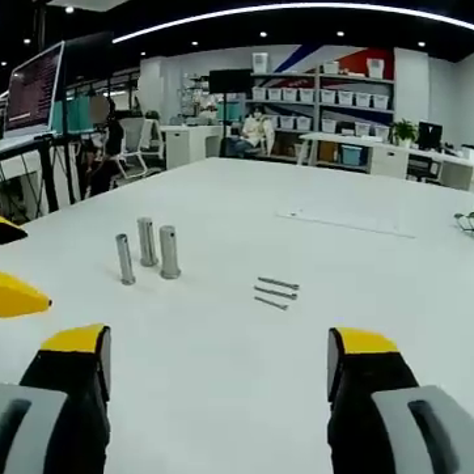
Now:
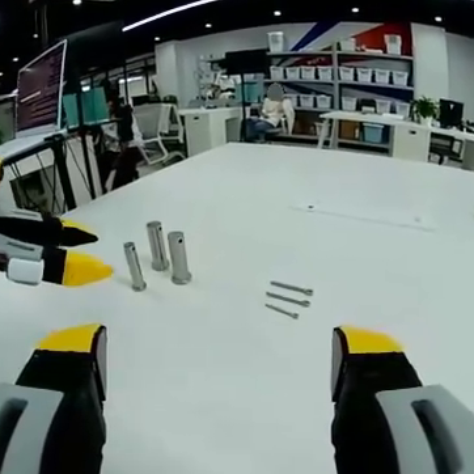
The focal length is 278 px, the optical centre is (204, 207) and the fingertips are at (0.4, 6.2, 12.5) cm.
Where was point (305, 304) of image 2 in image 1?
[293, 297]
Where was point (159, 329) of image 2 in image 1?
[150, 320]
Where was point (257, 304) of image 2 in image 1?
[246, 298]
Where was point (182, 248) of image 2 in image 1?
[173, 242]
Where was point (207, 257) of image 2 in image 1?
[195, 255]
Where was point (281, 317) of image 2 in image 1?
[271, 309]
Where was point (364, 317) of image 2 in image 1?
[354, 312]
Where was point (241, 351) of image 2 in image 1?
[233, 340]
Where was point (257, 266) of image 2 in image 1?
[244, 264]
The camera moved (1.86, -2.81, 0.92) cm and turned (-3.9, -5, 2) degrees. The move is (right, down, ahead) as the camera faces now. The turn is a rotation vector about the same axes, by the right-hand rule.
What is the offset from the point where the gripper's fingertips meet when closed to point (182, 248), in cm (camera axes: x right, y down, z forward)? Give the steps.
In image 1: (173, 242)
Lens distortion: small
Without the rotation = (173, 242) rotated by (3.9, 5, -2) degrees = (198, 223)
Parallax in y = 223 - 248 = -25 px
Pixels from centre = 223 - 207 = 16 px
Depth = (focal length * move down - pixels from centre * move ahead) / parallax = (278 * (-2.81) - 16 * 0.92) / (-25) = (-781.18 - 14.72) / (-25) = -795.9 / (-25) = 31.8 cm
Right of the camera = (x - centre x) * depth / focal length = (182 - 204) * 31.8 / 278 = -2.5 cm
Down from the camera = (y - centre y) * depth / focal length = (248 - 207) * 31.8 / 278 = 4.7 cm
Offset = (right, down, depth) - fingertips = (-2.5, 4.7, 31.8) - (0.4, 6.2, 12.5) = (-2.9, -1.5, 19.3) cm
Is that point where the fingertips would close? no
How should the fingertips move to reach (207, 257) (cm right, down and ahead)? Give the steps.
In image 1: (195, 255)
Lens distortion: small
Without the rotation = (195, 255) rotated by (3.9, 5, -2) degrees = (221, 236)
Parallax in y = 236 - 257 = -21 px
Pixels from centre = 236 - 207 = 29 px
Depth = (focal length * move down - pixels from centre * move ahead) / parallax = (278 * (-2.81) - 29 * 0.92) / (-21) = (-781.18 - 26.68) / (-21) = -807.86 / (-21) = 38.5 cm
Right of the camera = (x - centre x) * depth / focal length = (207 - 204) * 38.5 / 278 = 0.4 cm
Down from the camera = (y - centre y) * depth / focal length = (257 - 207) * 38.5 / 278 = 6.9 cm
Offset = (right, down, depth) - fingertips = (0.4, 6.9, 38.5) - (0.4, 6.2, 12.5) = (0.0, 0.7, 26.0) cm
Is that point where the fingertips would close? no
